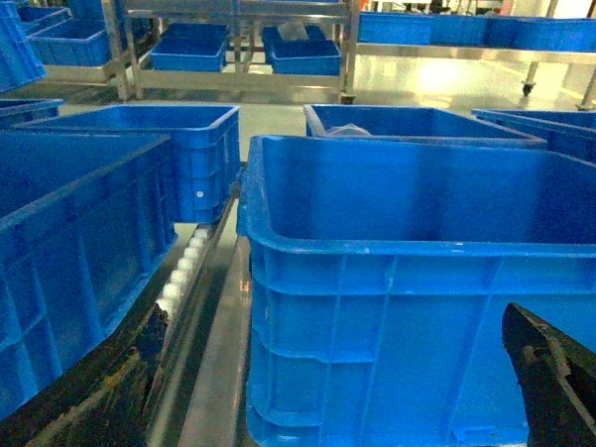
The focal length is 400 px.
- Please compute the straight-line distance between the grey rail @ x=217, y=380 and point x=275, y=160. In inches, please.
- 11.0in.
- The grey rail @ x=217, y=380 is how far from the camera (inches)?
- 13.1in.
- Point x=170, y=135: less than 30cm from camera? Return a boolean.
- False
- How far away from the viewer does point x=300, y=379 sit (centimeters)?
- 24.7cm.
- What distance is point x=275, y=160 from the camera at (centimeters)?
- 51.0cm.
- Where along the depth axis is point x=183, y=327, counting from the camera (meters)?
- 0.475m.
